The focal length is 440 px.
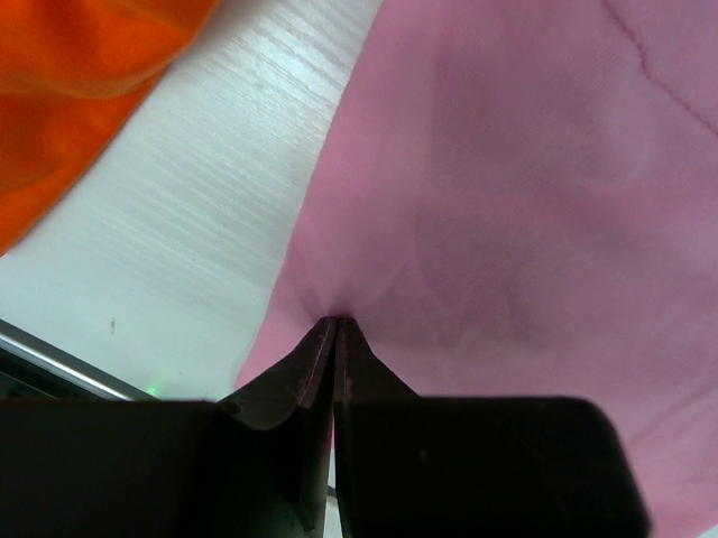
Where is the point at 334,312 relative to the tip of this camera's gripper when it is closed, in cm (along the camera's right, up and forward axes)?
(-0.1, 0.4, 0.1)

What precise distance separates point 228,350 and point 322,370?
0.089 metres

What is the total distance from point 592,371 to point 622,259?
0.145 ft

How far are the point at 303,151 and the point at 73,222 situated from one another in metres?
0.090

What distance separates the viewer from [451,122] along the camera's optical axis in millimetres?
109

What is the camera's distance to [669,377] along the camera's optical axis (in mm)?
139

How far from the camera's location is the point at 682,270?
11.9 cm

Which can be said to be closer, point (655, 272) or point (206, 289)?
point (655, 272)

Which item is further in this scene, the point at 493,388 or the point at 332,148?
the point at 493,388

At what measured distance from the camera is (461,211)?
121 millimetres

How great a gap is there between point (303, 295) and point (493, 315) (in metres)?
0.062

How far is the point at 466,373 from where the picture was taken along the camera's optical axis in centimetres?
15.7

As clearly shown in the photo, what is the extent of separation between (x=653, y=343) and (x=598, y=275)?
0.032 metres

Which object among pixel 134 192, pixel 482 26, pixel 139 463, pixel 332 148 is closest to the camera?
pixel 139 463

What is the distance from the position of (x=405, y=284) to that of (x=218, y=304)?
2.76 inches

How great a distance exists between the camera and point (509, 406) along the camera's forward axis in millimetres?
34

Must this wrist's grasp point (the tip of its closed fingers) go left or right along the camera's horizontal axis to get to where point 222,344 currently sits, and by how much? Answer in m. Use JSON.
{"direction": "left", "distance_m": 0.047}

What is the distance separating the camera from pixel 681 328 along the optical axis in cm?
12.9

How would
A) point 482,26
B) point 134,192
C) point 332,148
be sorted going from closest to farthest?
point 482,26 → point 332,148 → point 134,192

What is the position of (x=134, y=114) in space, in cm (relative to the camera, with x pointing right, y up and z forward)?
(-6.3, 4.6, 12.4)

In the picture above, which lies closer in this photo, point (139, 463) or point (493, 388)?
point (139, 463)

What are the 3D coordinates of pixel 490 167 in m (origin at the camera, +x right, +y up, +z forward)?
(0.035, 0.028, 0.113)

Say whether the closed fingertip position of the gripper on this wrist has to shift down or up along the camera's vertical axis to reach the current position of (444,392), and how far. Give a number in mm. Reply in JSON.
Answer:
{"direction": "down", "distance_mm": 27}

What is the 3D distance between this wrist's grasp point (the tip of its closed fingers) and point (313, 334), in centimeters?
2.5

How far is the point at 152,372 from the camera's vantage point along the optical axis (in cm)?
19.3

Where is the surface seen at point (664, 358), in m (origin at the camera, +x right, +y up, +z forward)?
(0.097, -0.026, 0.135)

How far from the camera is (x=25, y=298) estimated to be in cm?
18.0
